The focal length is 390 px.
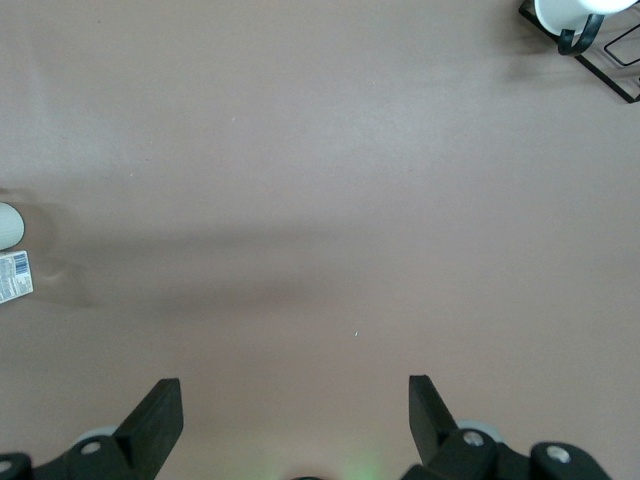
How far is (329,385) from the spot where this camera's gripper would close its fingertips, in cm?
53.9

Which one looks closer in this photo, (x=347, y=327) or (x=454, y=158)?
(x=454, y=158)

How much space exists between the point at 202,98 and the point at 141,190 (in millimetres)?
175

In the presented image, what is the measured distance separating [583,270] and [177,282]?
66.2 cm

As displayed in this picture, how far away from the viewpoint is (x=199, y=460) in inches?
27.64

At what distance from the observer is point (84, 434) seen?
69.6cm

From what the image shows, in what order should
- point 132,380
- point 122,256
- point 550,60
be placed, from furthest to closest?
point 132,380 → point 122,256 → point 550,60

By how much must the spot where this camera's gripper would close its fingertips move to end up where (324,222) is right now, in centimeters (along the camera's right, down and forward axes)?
(1.4, -9.0, 45.1)

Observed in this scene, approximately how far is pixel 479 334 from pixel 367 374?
20.0cm

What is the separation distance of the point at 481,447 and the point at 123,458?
0.094 meters

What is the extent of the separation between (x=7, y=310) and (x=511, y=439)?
90.3cm

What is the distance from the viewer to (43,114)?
59.5cm

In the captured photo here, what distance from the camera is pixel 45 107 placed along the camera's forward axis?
1.945 ft

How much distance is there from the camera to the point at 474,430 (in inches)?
4.16

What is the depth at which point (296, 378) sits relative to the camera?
0.667 metres

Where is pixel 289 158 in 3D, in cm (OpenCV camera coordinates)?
(-5.1, -12.8, 59.8)

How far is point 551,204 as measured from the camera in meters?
0.600

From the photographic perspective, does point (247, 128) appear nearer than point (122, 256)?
Yes

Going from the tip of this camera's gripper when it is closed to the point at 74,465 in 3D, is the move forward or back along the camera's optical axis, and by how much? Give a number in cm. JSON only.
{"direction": "back", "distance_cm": 6.7}

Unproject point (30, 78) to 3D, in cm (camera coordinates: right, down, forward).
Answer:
(-44.6, -24.9, 58.5)

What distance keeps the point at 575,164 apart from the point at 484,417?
0.446 metres

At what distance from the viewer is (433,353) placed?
652 mm

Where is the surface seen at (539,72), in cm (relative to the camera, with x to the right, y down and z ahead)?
(32.0, -24.9, 56.5)

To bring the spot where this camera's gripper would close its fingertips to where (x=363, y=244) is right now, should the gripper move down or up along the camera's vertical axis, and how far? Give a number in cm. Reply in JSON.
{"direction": "up", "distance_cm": 5.5}

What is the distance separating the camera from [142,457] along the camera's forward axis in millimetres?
117

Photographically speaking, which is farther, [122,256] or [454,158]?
[122,256]

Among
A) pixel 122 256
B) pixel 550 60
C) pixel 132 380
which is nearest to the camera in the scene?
pixel 550 60
